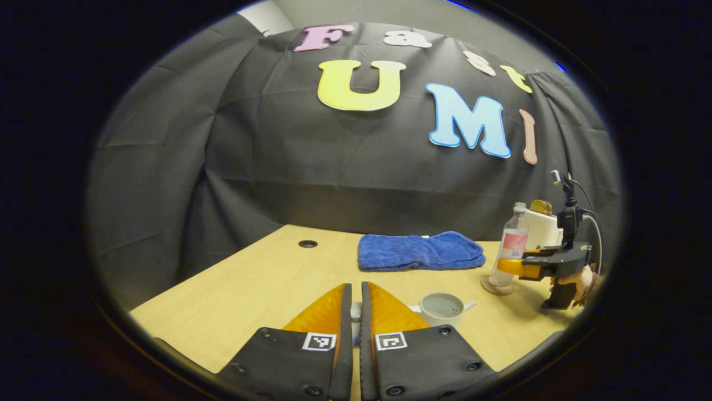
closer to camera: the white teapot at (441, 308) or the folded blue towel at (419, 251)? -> the white teapot
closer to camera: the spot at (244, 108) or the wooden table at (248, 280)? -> the wooden table at (248, 280)
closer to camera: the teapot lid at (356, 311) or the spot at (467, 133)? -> the teapot lid at (356, 311)
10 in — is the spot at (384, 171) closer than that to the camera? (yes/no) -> no
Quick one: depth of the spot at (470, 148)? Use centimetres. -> about 56.5 cm
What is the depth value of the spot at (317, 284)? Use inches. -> about 12.1 in
